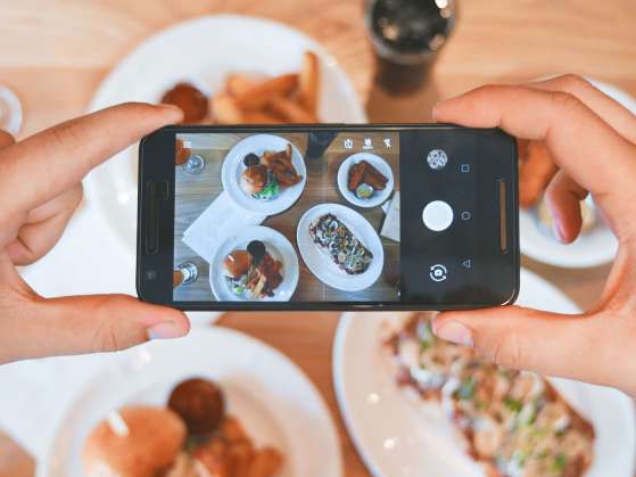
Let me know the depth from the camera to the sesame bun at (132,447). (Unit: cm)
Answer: 79.1 centimeters
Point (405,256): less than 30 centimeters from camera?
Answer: no
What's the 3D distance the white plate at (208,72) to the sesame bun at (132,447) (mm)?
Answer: 345 millimeters
